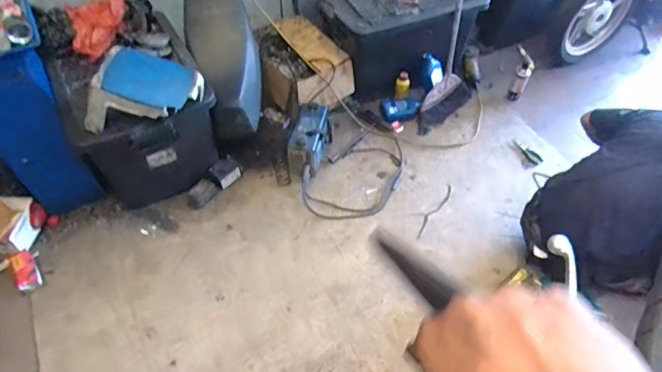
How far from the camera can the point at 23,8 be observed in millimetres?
1318

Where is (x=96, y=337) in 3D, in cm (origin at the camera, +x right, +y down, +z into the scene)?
(-84.3, 54.7, 163.3)

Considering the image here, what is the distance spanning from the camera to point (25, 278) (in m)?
1.654

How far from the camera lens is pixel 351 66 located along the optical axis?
6.656 feet

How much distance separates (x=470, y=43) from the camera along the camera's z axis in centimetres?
244.5

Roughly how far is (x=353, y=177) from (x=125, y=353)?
109.2 cm

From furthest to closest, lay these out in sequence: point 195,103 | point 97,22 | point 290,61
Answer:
point 290,61 > point 97,22 > point 195,103

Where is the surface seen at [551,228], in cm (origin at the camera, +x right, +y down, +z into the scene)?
(74.8, 14.4, 153.9)

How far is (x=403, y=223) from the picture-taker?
5.967ft

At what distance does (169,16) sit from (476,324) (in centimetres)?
195.5

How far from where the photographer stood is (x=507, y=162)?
2021mm

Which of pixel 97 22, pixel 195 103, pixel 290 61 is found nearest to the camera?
pixel 195 103

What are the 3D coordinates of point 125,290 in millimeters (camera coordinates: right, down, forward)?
(-771, 392, 1705)

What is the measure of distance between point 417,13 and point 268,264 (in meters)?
1.271

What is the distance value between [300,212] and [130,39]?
960 millimetres

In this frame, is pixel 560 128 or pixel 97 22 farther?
pixel 560 128

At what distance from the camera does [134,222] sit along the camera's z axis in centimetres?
185.6

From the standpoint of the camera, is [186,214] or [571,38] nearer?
[186,214]

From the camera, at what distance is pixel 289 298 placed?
164.0cm

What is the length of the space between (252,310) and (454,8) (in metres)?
1.533

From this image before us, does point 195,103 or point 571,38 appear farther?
point 571,38

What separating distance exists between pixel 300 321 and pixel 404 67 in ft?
4.089

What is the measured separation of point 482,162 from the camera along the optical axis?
203.5 cm
